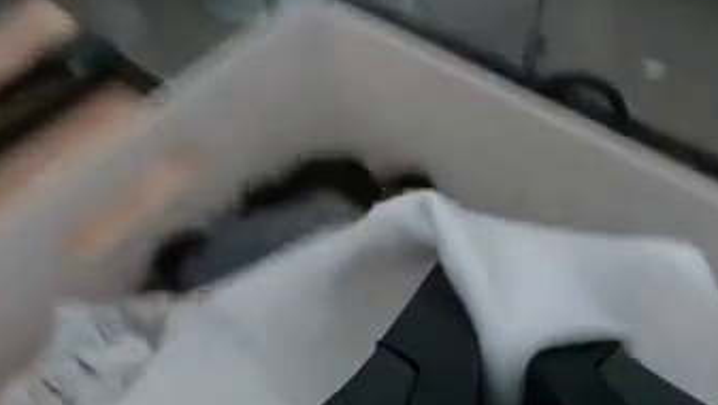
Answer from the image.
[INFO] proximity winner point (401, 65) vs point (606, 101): point (401, 65)
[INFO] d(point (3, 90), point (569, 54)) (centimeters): 147.0
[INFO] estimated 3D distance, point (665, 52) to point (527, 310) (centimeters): 192.3
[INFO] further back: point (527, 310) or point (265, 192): point (265, 192)
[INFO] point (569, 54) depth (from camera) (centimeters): 180.2
